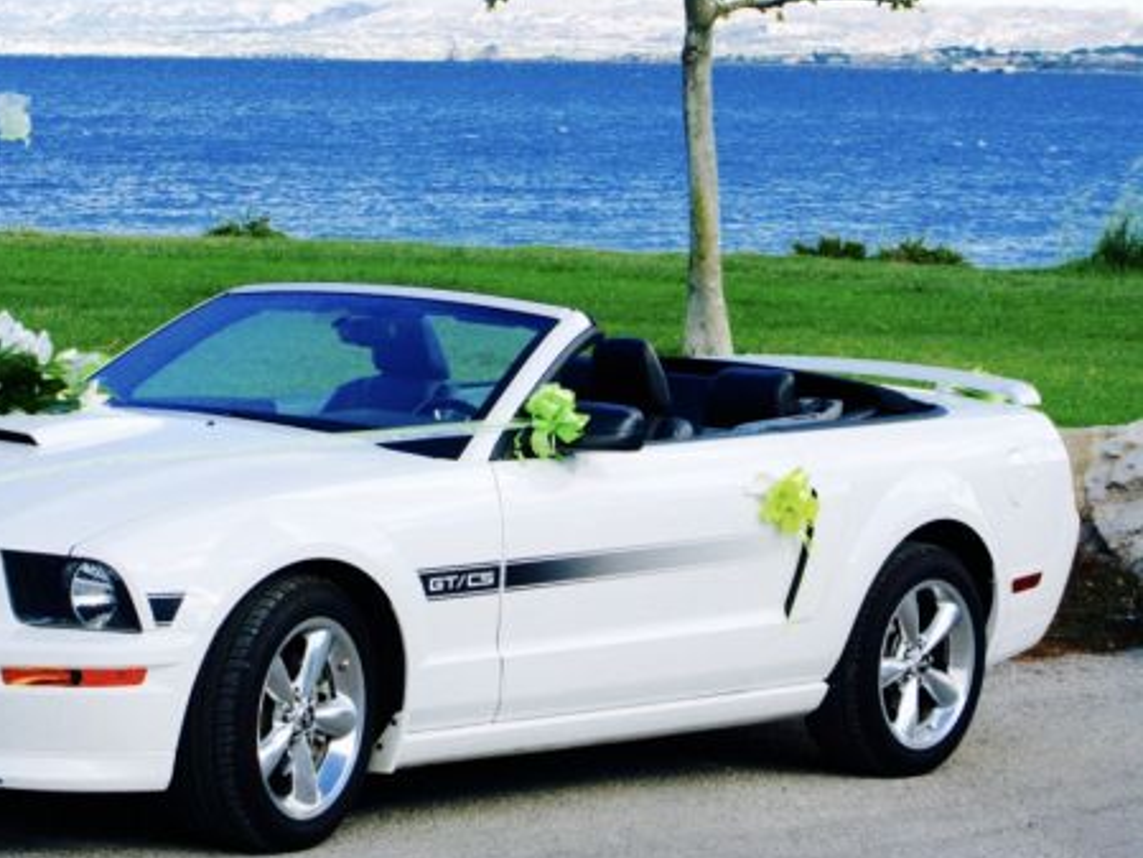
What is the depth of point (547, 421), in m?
11.105
